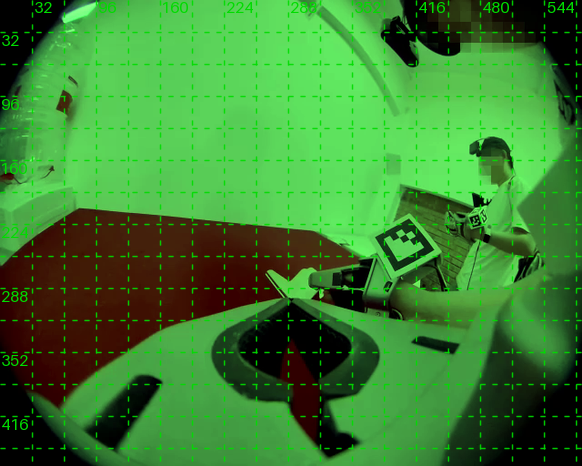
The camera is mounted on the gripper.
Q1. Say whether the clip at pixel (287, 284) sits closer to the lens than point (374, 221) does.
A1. Yes

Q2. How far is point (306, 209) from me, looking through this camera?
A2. 774 mm

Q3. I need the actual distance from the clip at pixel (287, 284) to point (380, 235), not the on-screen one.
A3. 188 mm

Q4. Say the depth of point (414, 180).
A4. 1092 mm

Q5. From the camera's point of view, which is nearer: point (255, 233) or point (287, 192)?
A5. Point (255, 233)

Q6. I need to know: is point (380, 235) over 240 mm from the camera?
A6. No

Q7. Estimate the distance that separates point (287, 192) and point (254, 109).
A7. 391 mm

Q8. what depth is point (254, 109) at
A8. 419 mm

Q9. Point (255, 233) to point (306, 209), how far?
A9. 362 mm

